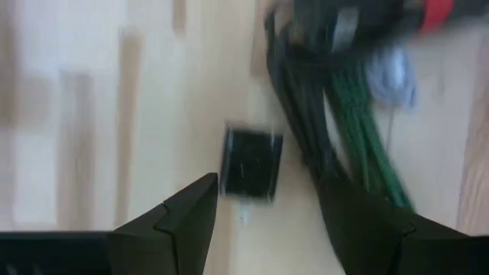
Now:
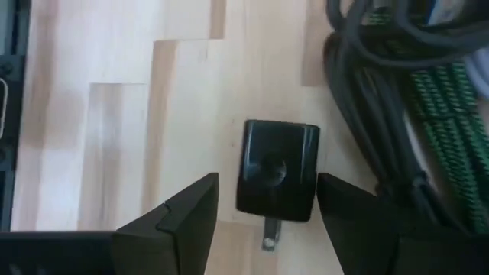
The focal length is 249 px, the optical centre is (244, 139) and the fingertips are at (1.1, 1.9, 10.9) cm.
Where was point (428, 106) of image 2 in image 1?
[339, 96]
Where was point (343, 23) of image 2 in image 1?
[275, 40]
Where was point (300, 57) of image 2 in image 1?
[249, 52]
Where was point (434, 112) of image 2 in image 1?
[343, 99]
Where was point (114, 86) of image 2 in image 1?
[84, 74]
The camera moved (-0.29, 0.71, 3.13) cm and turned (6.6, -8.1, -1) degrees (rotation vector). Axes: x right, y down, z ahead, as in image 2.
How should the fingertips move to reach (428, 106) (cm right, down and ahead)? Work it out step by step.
In image 1: (339, 96)
Lens distortion: small
Corrected for the turn = (339, 96) rotated by (-6.6, 8.1, 1) degrees = (381, 125)
Parallax in x = 381 − 428 = -47 px
Pixels from centre = 381 − 244 = 137 px
Depth = (focal length × move right − pixels from centre × move ahead) ÷ parallax = (249 × (-0.29) − 137 × 3.13) ÷ (-47) = (-72.21 − 428.81) ÷ (-47) = -501.02 ÷ (-47) = 10.7 cm
Right of the camera = (x − centre x) × depth ÷ focal length = (428 − 244) × 10.7 ÷ 249 = 7.9 cm
Down from the camera = (y − centre y) × depth ÷ focal length = (106 − 139) × 10.7 ÷ 249 = -1.4 cm
Offset = (right, down, depth) − fingertips = (7.9, -1.4, 10.7) − (1.1, 1.9, 10.9) = (6.8, -3.3, -0.2) cm
Between the fingers? no
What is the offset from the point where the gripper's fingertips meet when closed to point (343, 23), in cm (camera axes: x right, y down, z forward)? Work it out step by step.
In image 1: (275, 40)
Lens distortion: small
Corrected for the turn = (275, 40) rotated by (-6.6, 8.1, 1) degrees = (311, 71)
Parallax in y = 71 − 23 = 48 px
Pixels from centre = 71 − 139 = -68 px
Depth = (focal length × move down − pixels from centre × move ahead) ÷ parallax = (249 × 0.71 − (-68) × 3.13) ÷ 48 = (176.79 − (-212.84)) ÷ 48 = 389.63 ÷ 48 = 8.1 cm
Right of the camera = (x − centre x) × depth ÷ focal length = (343 − 244) × 8.1 ÷ 249 = 3.2 cm
Down from the camera = (y − centre y) × depth ÷ focal length = (23 − 139) × 8.1 ÷ 249 = -3.8 cm
Offset = (right, down, depth) − fingertips = (3.2, -3.8, 8.1) − (1.1, 1.9, 10.9) = (2.1, -5.7, -2.8) cm
Between the fingers? no
